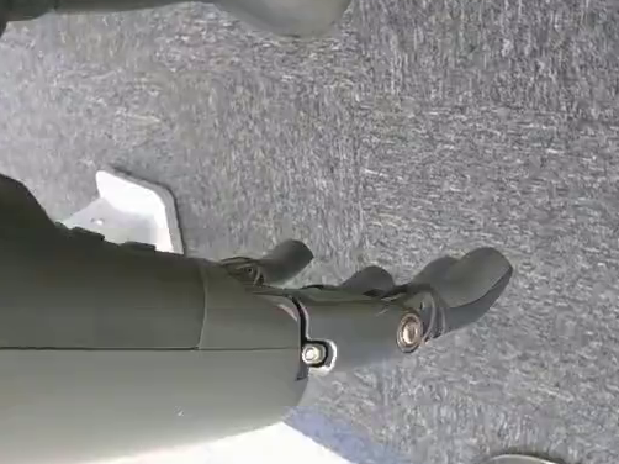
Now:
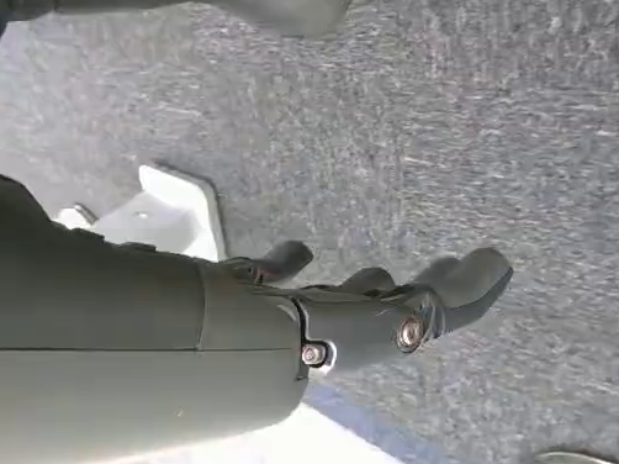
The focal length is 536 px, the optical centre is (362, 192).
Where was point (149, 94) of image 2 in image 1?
[107, 99]
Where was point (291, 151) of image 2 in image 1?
[252, 160]
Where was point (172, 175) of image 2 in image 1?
[129, 181]
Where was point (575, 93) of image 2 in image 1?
[526, 112]
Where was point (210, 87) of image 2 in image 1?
[170, 94]
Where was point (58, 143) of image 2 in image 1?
[10, 146]
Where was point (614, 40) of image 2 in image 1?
[562, 63]
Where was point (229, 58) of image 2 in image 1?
[190, 66]
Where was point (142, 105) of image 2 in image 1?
[99, 110]
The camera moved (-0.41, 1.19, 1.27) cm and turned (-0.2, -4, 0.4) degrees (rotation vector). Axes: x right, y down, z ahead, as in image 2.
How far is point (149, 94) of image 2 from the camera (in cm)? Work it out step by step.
Match in image 1: (107, 99)
Lens distortion: small
Corrected for the turn = (107, 99) rotated by (0.2, 4, -0.4) degrees = (151, 101)
Shift in y = 101 − 94 = 7 px, too small to triangulate
Depth by eye ≈ 100.1 cm
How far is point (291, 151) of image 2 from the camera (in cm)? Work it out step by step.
Match in image 1: (252, 160)
Lens distortion: small
Corrected for the turn = (252, 160) rotated by (0.2, 4, -0.4) degrees = (290, 159)
Shift in y = 159 − 151 = 8 px, too small to triangulate
Depth by eye ≈ 81.8 cm
